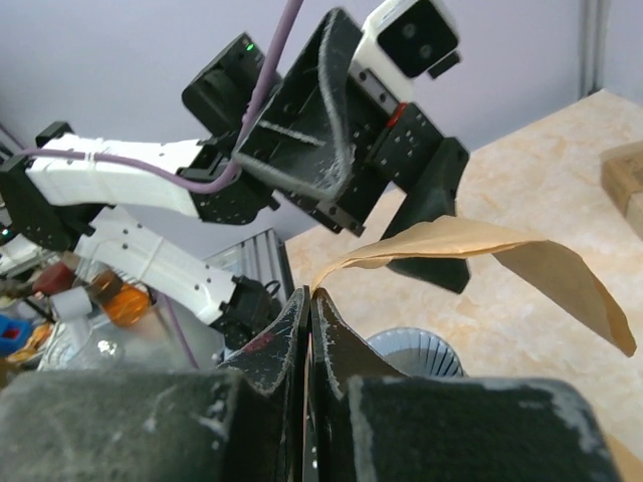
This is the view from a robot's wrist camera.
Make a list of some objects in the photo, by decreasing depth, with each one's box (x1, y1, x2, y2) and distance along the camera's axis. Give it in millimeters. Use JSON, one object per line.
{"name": "blue plastic container", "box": [0, 314, 33, 357], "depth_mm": 2063}
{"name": "orange plastic bottle", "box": [87, 270, 151, 328], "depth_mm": 827}
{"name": "cardboard box", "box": [601, 142, 643, 239], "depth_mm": 557}
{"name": "gray ribbed bowl", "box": [367, 327, 465, 378], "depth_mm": 347}

